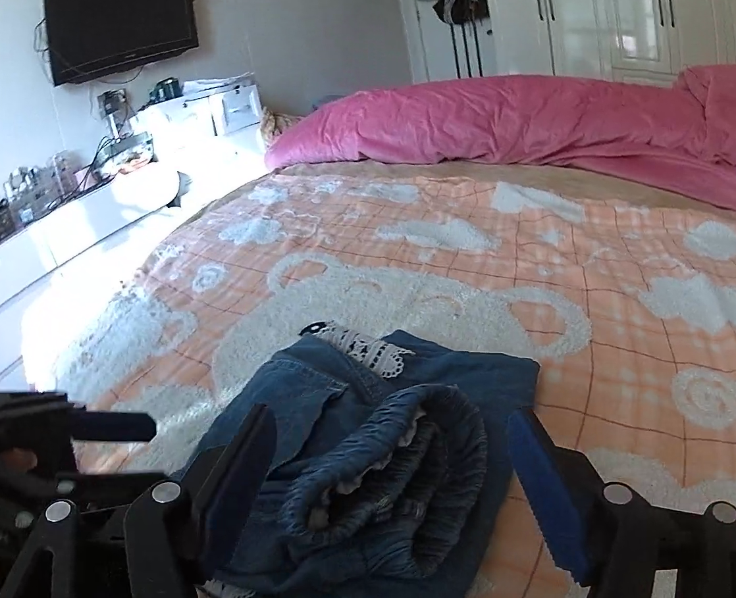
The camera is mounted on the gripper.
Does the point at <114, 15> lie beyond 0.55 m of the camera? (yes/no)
Yes
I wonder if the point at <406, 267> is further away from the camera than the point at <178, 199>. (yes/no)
No
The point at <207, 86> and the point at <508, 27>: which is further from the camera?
My answer is the point at <508, 27>.
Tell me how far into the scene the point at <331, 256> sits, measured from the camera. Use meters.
0.51 m, roughly.
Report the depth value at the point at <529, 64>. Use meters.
Maybe 2.19 m.
